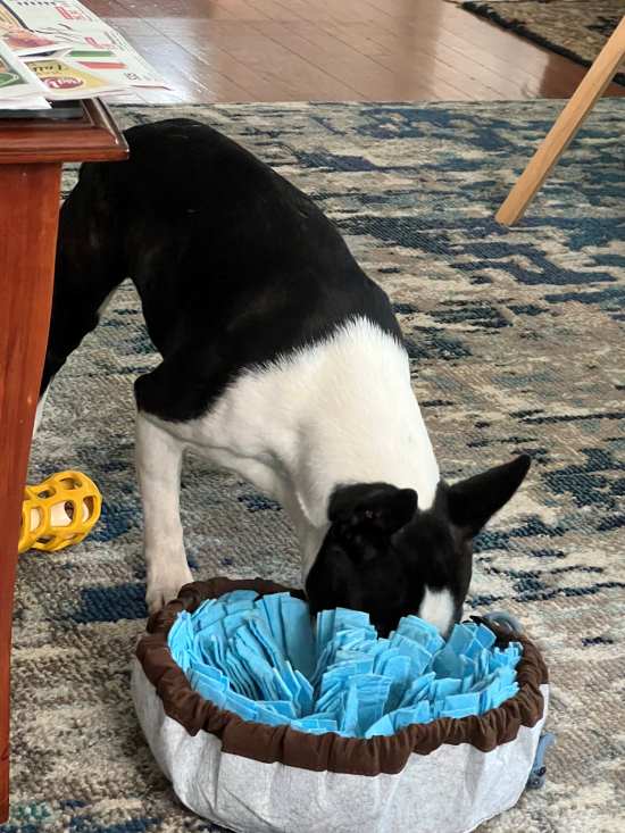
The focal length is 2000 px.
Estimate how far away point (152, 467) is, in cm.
193.1
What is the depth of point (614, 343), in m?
2.617
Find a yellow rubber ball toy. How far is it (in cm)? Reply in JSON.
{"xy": [59, 511], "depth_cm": 193.9}
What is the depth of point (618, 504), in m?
2.207
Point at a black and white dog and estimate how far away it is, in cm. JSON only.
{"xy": [269, 374], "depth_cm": 183.5}
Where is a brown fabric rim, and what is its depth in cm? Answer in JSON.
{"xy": [331, 742], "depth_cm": 158.0}
